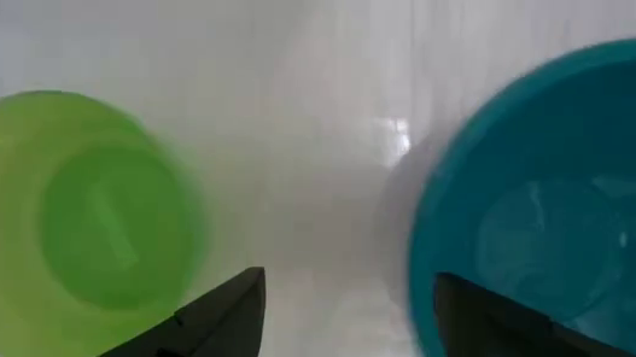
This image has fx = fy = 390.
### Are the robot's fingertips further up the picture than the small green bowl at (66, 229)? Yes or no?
no

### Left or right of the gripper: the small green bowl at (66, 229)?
left

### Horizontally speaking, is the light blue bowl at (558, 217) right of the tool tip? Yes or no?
yes

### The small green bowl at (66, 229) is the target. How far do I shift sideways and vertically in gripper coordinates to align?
left: 14.9 cm and down: 2.6 cm

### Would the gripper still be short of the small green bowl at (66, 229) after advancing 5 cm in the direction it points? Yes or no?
yes

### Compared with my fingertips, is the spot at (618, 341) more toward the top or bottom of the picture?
bottom

